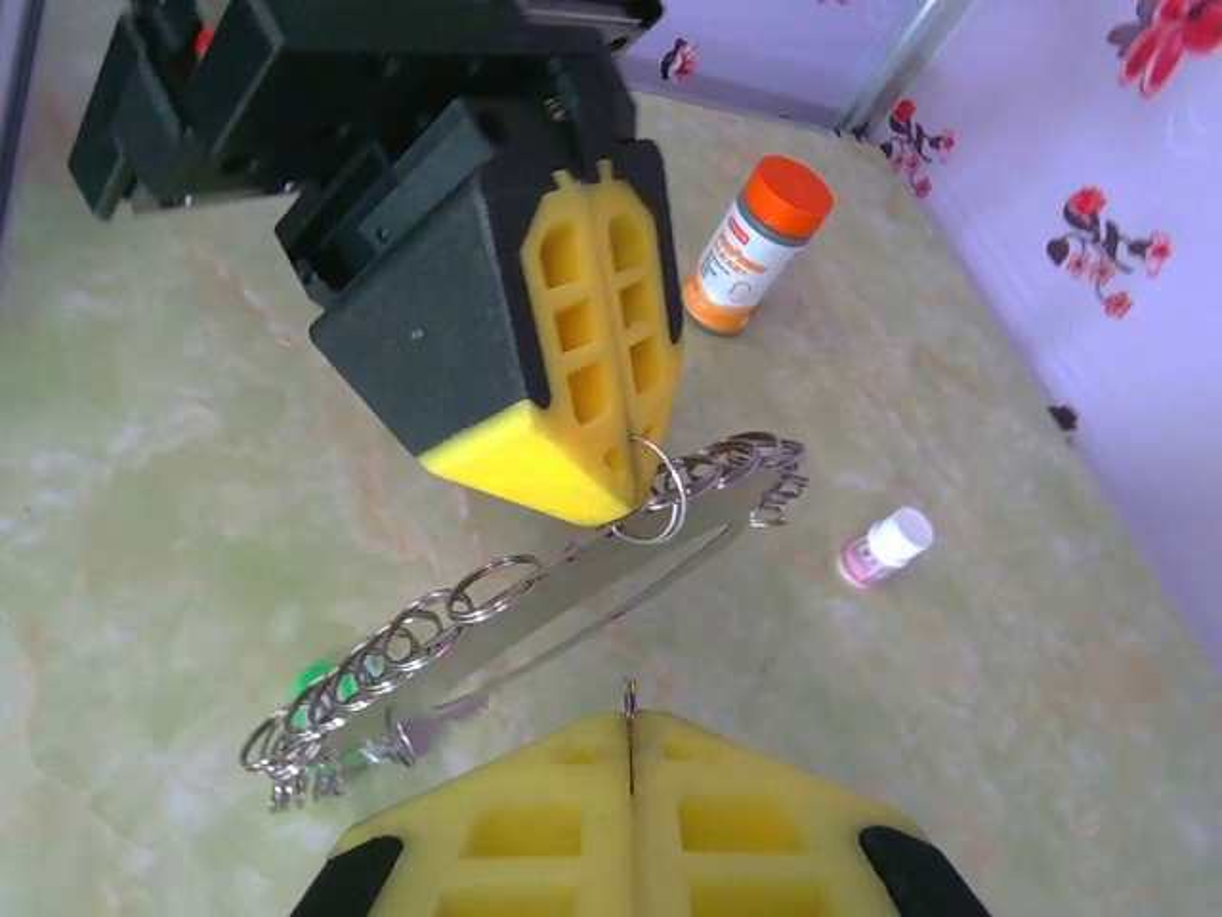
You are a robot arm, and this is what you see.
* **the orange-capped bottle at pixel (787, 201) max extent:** 11 centimeters
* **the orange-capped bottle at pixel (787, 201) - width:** 5 centimeters
